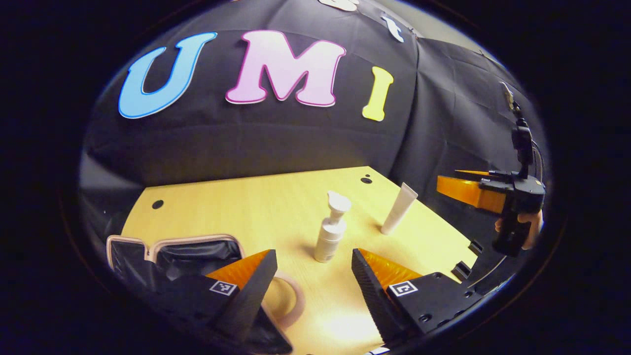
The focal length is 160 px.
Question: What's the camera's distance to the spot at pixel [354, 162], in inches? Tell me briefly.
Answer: That's 30.1 inches.

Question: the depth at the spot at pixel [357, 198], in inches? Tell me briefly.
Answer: Somewhere near 22.4 inches.

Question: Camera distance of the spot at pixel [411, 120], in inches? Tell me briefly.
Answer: Looks like 28.6 inches.

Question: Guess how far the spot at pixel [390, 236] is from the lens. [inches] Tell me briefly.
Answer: That's 16.3 inches.

